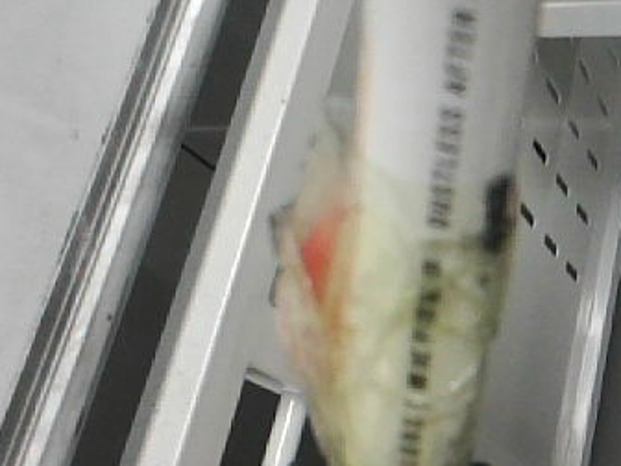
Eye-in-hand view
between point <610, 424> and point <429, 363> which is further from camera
Point <610, 424>.
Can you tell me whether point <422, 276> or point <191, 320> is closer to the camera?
Point <422, 276>.
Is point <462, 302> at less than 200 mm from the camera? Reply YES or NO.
YES.
